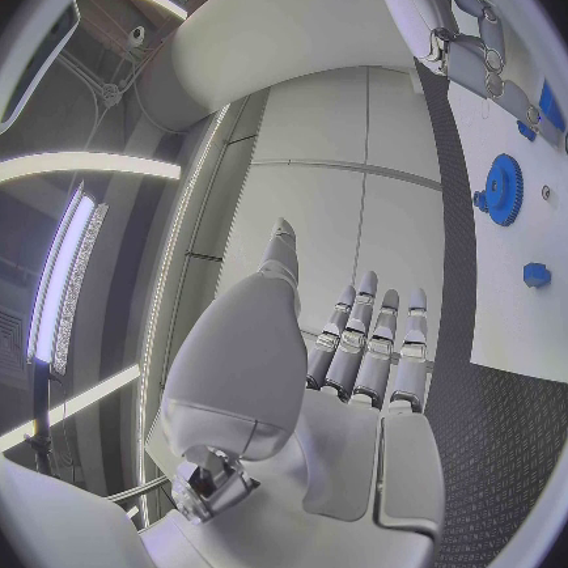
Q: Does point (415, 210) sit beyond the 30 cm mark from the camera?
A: Yes.
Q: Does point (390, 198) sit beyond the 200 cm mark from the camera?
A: No.
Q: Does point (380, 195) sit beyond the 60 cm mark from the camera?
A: Yes.
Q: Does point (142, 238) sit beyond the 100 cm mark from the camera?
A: Yes.
